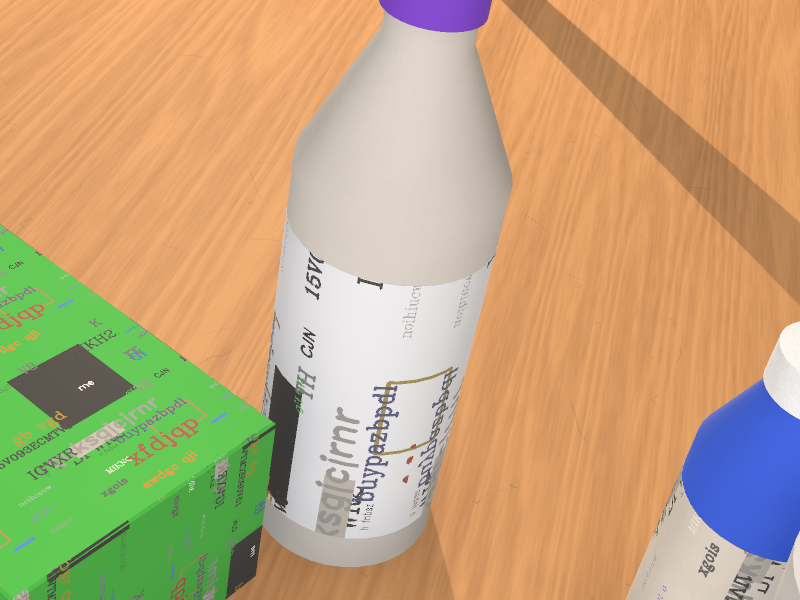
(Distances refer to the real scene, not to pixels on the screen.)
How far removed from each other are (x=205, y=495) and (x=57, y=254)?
8.36 inches

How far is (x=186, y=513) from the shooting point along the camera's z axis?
0.35 m

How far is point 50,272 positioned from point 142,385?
0.205ft

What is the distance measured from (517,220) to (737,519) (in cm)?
28.9

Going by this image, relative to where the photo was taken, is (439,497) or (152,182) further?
(152,182)

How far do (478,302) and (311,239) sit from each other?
57 mm

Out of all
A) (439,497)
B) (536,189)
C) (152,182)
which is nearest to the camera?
(439,497)

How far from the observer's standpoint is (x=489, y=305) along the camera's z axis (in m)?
0.55

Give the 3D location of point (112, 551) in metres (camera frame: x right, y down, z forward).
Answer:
(-0.078, 0.068, 0.333)

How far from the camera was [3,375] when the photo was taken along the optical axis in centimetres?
36.8

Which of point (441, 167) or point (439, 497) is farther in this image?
point (439, 497)

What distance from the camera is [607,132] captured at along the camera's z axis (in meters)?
0.70

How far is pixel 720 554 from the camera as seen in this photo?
35.3 cm

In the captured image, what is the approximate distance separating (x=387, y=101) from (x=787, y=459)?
14.5 cm

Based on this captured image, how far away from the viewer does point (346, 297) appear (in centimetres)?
35.5

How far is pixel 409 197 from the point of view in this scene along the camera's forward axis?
0.34 m

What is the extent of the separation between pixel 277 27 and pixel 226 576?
0.42m

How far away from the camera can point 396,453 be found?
39.4 centimetres

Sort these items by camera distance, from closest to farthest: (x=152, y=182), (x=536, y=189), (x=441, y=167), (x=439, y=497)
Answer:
1. (x=441, y=167)
2. (x=439, y=497)
3. (x=152, y=182)
4. (x=536, y=189)

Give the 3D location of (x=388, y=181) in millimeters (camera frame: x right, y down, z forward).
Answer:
(-3, -32, 334)

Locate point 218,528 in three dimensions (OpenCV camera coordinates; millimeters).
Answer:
(-55, 70, 376)

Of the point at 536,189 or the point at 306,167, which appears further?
the point at 536,189

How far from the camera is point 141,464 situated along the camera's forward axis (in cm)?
34.9
